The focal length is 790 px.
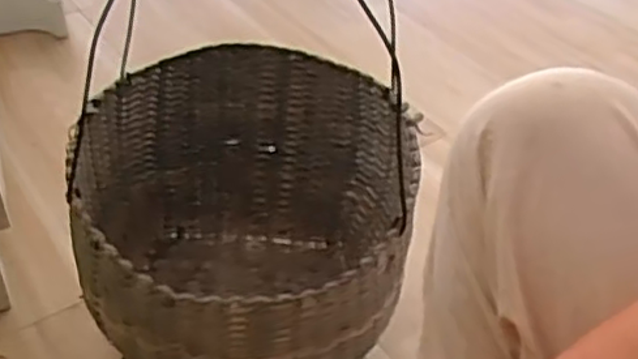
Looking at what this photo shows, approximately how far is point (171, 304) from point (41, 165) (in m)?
0.510

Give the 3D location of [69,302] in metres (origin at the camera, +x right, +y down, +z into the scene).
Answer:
(-0.281, 0.139, 0.876)

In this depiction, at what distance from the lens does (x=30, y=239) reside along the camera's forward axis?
2.951 ft

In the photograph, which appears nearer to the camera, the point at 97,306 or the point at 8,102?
the point at 97,306

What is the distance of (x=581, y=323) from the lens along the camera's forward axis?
0.421 metres

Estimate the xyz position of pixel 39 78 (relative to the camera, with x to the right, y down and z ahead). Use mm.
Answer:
(-432, -155, 1186)

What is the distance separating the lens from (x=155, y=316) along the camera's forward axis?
0.613m

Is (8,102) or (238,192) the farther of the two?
(8,102)

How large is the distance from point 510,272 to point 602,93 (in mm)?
113

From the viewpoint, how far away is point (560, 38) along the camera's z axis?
1.376m

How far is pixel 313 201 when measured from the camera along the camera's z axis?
91.8 centimetres

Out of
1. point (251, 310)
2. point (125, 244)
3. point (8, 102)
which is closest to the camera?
point (251, 310)

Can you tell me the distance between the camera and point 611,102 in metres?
0.450

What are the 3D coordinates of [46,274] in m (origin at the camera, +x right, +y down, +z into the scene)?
(-0.309, 0.108, 0.877)

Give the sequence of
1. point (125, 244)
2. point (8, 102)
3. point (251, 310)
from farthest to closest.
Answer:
1. point (8, 102)
2. point (125, 244)
3. point (251, 310)

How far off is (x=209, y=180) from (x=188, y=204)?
1.46 inches

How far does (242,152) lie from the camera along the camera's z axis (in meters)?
0.908

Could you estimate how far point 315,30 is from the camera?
4.299 ft

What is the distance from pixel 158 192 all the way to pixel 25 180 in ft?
0.663

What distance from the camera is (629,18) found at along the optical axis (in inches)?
58.20

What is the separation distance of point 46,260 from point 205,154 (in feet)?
0.724

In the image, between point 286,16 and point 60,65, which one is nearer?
point 60,65

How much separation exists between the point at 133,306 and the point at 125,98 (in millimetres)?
256
